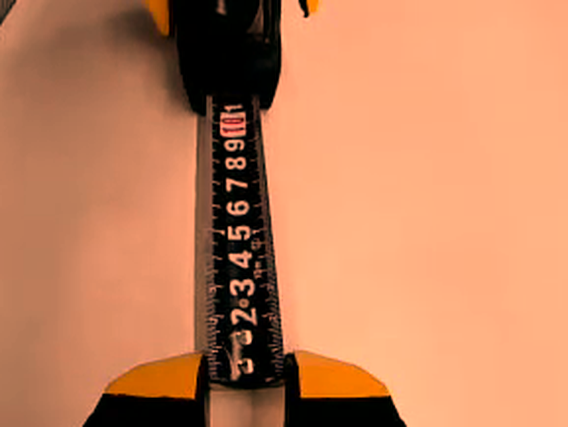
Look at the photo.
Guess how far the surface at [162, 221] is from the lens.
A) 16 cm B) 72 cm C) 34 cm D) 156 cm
A)
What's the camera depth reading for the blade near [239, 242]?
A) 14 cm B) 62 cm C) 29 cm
A)
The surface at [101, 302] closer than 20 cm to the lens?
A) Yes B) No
A)
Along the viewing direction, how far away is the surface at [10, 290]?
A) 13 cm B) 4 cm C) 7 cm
A)
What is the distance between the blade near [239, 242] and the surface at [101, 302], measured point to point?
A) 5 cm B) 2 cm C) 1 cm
A)
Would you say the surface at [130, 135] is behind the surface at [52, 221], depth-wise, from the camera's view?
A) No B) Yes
B)
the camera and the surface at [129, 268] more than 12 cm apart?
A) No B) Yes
B)
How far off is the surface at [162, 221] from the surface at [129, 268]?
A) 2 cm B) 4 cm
A)
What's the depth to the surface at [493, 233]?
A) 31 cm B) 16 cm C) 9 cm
B)
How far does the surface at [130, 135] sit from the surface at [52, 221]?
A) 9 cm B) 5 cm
B)
